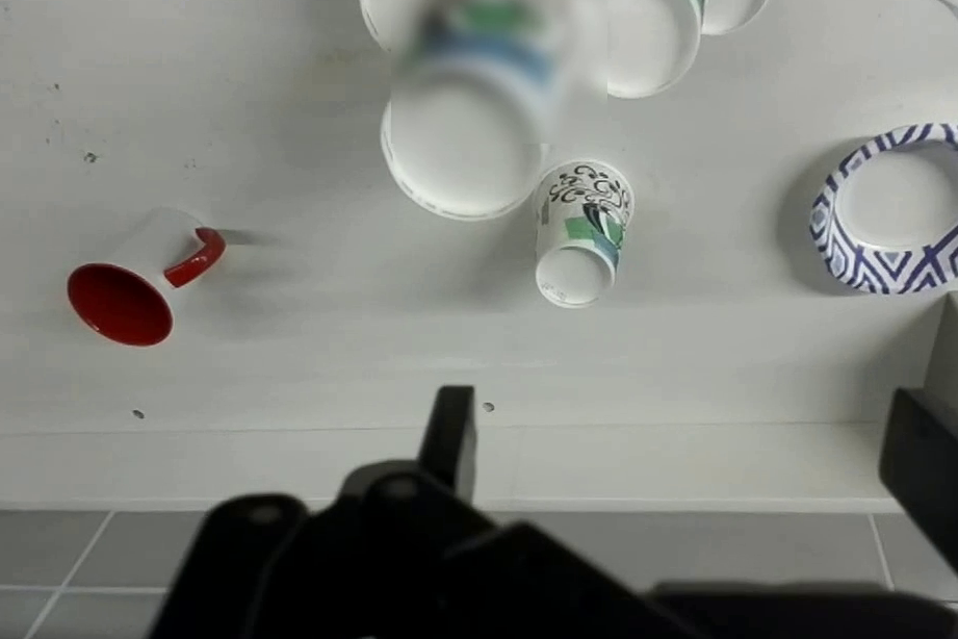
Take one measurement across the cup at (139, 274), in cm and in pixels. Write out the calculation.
Actual size: about 12.9 cm
Opposite edges: (100, 333), (181, 212)
Apparent size = sqrt((181 - 100)^2 + (333 - 212)^2) = 146 px
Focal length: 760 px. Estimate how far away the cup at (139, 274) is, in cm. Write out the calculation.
Distance from the camera = focal length * actual size / apparent size = 760 * 12.9 / 146 = 67.2 cm
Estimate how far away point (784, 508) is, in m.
0.756
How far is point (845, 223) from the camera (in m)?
0.643
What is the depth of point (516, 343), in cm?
77.3
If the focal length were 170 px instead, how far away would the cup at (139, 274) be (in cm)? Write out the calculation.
Distance from the camera = focal length * actual size / apparent size = 170 * 12.9 / 146 = 15.0 cm
